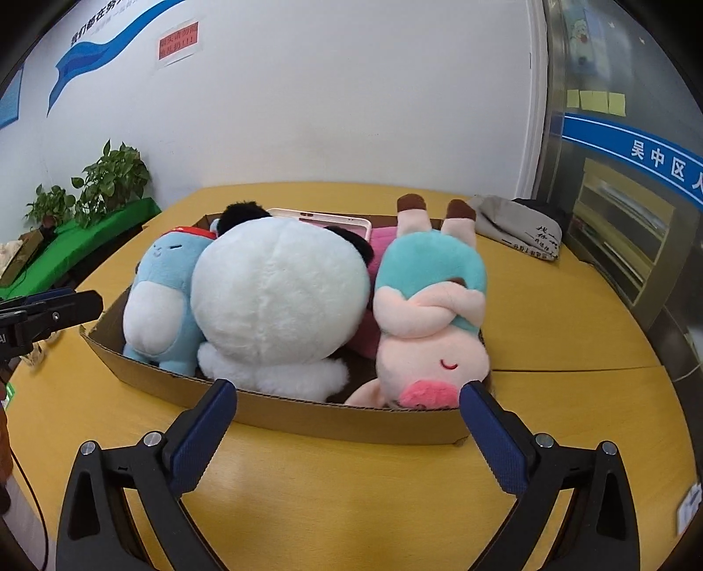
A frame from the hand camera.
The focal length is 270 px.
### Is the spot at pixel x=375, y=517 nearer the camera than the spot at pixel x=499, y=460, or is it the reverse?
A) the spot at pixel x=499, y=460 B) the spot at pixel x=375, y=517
A

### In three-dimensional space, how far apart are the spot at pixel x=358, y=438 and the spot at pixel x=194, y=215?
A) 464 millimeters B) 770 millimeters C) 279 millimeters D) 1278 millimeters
B

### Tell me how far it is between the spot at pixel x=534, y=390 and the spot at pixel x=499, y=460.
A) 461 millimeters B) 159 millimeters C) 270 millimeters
C

